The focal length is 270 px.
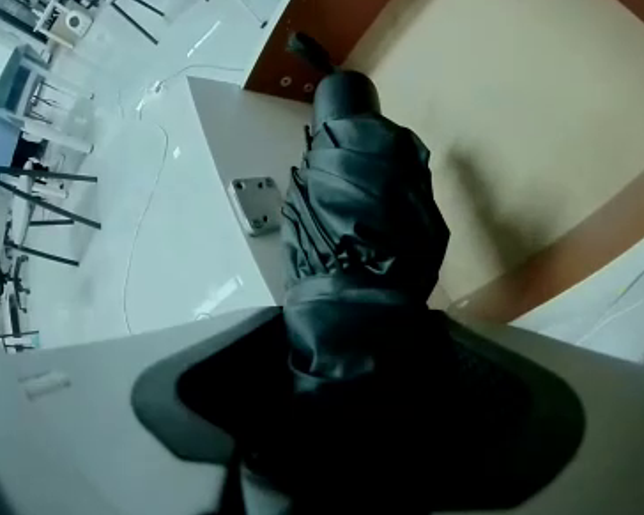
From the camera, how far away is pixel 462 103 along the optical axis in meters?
0.173

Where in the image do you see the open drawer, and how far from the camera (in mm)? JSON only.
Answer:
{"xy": [570, 78], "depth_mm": 110}

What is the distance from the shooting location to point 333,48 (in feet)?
0.724

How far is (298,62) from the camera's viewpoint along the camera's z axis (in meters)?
0.223

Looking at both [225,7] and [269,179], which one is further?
[225,7]

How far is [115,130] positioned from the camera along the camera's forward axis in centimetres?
135.5

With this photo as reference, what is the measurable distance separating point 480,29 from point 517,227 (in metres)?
0.167

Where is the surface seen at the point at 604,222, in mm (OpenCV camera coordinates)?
(169, -9, 111)

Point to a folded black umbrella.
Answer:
[361, 209]

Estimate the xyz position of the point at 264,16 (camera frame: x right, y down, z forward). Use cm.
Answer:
(-26.2, -90.2, 76.5)

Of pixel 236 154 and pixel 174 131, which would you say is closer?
pixel 236 154

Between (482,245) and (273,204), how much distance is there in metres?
0.169

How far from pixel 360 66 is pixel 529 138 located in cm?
18.6

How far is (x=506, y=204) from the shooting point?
0.176 meters

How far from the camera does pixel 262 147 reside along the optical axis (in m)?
0.205

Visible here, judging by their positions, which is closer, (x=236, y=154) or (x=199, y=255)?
(x=236, y=154)

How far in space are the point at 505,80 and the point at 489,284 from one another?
169mm

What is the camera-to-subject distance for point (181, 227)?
101.7 centimetres

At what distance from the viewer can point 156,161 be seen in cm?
111.1
